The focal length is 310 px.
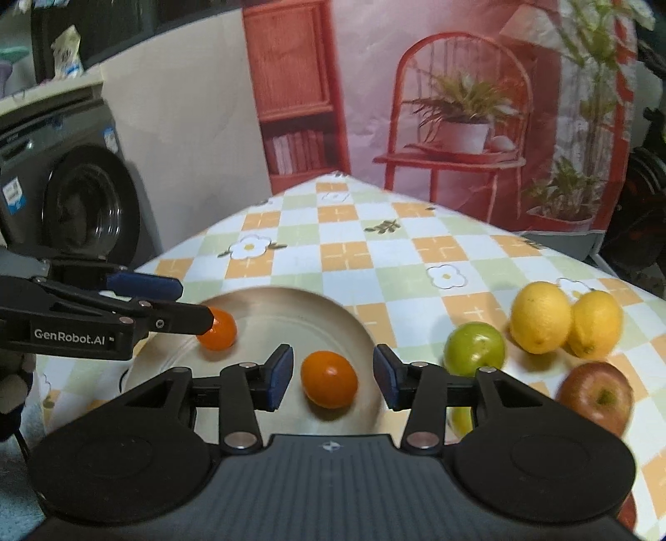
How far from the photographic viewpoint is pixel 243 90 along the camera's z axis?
35.13 inches

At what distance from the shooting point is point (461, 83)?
24.79 inches

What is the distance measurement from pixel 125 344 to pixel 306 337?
0.16 metres

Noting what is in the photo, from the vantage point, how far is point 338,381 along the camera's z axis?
0.18 m

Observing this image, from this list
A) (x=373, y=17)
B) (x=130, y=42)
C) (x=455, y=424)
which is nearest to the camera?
(x=455, y=424)

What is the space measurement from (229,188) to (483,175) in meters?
0.89

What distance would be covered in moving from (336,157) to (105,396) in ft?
2.33

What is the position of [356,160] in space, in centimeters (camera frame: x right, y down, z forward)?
(6.6, -29.1, 75.7)

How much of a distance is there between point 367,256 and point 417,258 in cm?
5.7

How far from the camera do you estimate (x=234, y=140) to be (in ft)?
3.29

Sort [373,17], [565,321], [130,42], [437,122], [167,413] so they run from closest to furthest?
[167,413] < [565,321] < [373,17] < [437,122] < [130,42]

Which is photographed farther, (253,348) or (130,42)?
(130,42)

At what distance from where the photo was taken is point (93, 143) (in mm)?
741

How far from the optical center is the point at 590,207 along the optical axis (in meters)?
0.81

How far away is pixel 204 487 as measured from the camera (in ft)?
0.14

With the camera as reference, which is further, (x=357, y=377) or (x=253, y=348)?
(x=253, y=348)

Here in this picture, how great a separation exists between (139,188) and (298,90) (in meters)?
0.84

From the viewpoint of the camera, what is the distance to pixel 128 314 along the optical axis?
12.8 centimetres

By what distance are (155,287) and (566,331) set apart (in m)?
0.30

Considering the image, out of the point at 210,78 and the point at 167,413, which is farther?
the point at 210,78

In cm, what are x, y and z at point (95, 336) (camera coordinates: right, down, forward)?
(-9.6, 2.5, 9.8)

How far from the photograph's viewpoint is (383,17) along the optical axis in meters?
0.54

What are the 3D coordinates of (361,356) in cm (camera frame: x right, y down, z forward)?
(2.2, 5.9, 21.6)
